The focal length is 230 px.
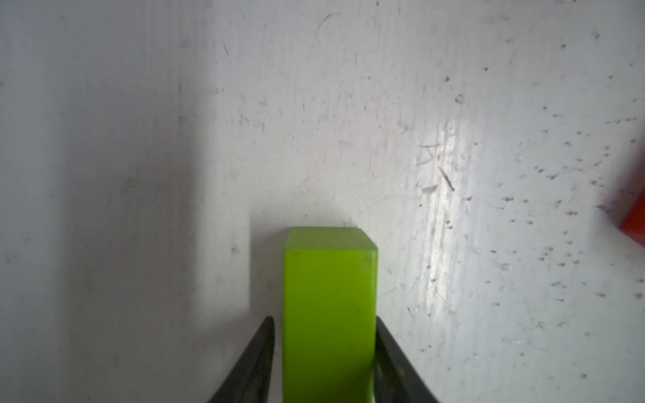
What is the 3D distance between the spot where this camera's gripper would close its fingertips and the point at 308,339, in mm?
26

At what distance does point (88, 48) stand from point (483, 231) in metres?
0.180

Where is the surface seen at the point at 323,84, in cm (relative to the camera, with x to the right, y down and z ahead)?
(0.1, -4.4, 9.4)

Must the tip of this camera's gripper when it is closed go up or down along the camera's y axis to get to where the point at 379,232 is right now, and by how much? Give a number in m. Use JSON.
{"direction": "up", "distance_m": 0.036}

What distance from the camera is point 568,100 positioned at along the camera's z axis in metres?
0.096

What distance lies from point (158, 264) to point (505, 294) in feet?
0.507

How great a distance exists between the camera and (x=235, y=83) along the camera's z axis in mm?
93

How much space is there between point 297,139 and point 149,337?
0.105 metres

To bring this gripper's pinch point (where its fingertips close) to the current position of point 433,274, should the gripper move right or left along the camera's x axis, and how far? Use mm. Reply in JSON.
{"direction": "right", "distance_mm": 50}

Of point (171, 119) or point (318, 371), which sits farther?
point (171, 119)

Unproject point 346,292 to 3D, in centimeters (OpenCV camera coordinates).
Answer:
(0.8, 2.8, 7.1)

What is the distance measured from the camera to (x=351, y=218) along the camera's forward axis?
9.8 centimetres

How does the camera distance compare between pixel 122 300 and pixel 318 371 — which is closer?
pixel 318 371

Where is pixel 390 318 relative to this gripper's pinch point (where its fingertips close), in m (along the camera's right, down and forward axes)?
(0.031, 0.001, 0.007)

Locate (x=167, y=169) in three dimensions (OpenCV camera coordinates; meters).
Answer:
(-0.065, -0.011, 0.096)

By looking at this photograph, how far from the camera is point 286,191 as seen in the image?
0.318ft

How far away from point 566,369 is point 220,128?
7.38 inches

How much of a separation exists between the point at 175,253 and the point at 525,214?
154 millimetres

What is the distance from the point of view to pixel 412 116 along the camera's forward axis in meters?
0.096

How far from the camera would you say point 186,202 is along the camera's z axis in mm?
97

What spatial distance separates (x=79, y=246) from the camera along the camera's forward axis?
9.7 centimetres

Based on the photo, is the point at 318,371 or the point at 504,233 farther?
the point at 504,233

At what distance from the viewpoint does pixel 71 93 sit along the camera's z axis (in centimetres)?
9.3

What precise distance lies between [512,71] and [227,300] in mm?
152

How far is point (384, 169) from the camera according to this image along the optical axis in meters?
0.097
